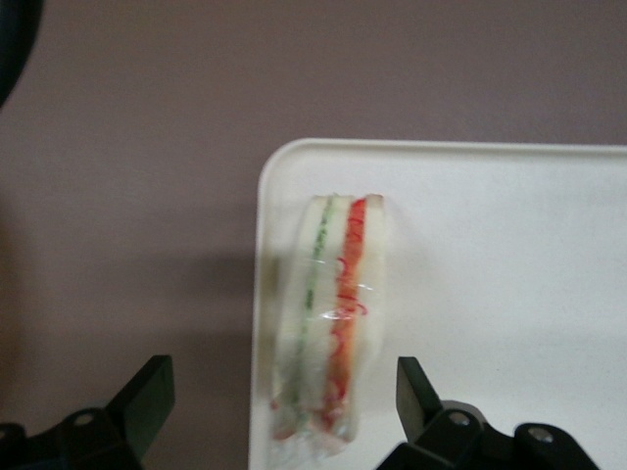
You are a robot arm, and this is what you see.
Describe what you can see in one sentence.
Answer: A plastic-wrapped sandwich with green and red fillings lies at the left side of a white tray on a brownish-grey surface, with two black gripper fingers at the bottom of the view.
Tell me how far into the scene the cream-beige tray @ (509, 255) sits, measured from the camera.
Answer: 9.7 inches.
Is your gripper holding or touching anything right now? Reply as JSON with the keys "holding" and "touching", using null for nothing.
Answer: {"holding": null, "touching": null}
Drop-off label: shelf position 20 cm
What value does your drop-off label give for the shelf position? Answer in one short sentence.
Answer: The label gives a shelf position of 20 cm.
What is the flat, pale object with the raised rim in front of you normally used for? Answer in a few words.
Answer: Holding or carrying items
